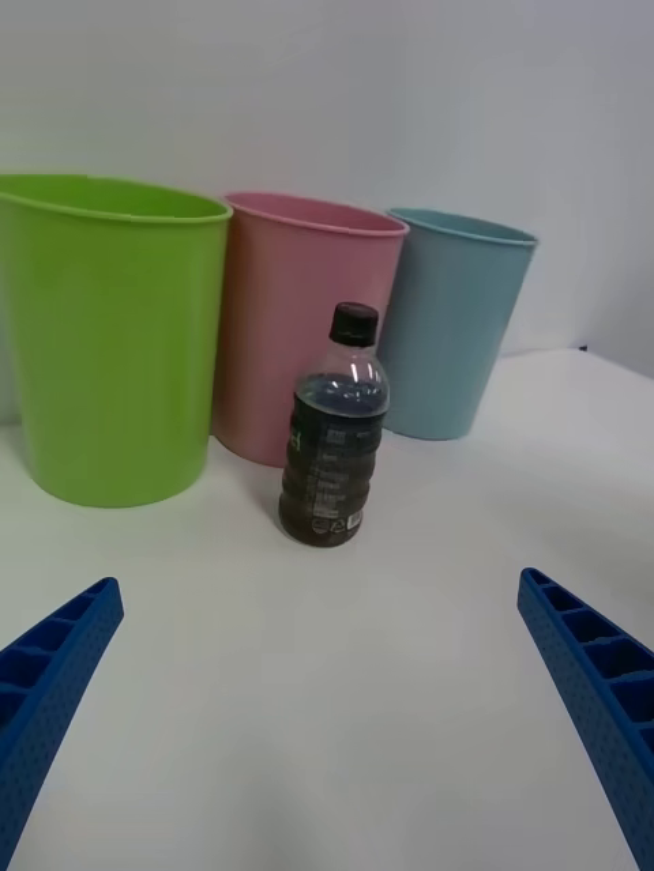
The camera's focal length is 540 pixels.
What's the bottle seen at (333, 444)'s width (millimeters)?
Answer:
64
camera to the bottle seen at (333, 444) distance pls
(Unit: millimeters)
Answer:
371
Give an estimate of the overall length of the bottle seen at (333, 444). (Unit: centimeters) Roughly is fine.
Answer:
19
